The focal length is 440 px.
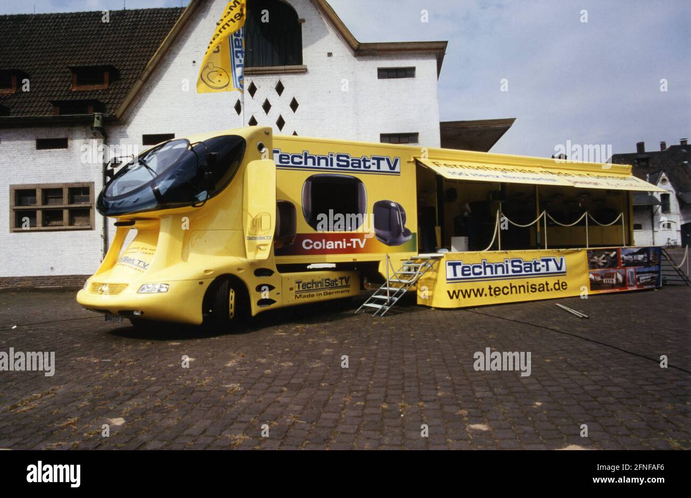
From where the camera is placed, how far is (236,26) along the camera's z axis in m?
12.6

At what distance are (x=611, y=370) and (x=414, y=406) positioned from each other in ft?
8.16

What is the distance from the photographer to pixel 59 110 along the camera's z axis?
56.9 ft

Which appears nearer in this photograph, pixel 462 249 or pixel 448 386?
pixel 448 386

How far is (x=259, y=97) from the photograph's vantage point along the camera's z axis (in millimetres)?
16875

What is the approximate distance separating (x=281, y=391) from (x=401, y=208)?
244 inches

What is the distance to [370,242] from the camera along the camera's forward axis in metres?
9.44

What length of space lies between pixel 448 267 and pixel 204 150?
5191 mm

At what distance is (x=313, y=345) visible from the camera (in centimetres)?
633

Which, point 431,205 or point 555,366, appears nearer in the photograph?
point 555,366

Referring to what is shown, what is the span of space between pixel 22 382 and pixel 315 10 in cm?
1645

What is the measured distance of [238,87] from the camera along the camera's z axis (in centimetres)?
1273

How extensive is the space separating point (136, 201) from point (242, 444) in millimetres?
5079

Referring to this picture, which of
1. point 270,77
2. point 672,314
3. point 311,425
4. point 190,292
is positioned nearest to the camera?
point 311,425

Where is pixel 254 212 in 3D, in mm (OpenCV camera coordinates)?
(-1564, -624, 7621)

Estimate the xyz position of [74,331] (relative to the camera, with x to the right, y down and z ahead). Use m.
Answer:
(-4.78, 1.46, 7.80)

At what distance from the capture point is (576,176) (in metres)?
12.0

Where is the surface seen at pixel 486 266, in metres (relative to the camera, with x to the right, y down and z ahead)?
(3.06, 0.37, 9.57)

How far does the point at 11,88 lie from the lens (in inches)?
716

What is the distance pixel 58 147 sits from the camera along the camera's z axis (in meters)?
17.0

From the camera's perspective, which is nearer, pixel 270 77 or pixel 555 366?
pixel 555 366

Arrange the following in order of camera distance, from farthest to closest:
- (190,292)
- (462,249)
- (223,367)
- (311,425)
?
1. (462,249)
2. (190,292)
3. (223,367)
4. (311,425)
